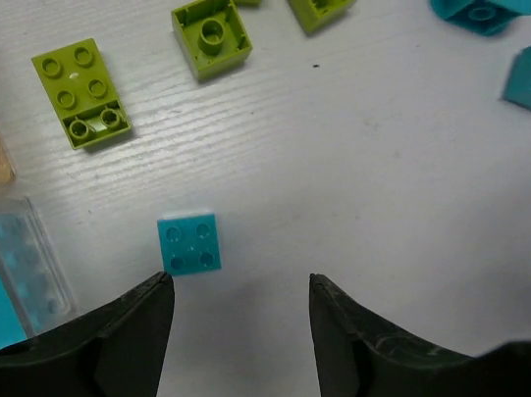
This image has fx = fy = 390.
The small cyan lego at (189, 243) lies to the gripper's left.
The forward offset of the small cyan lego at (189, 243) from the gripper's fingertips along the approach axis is 5.0 centimetres.
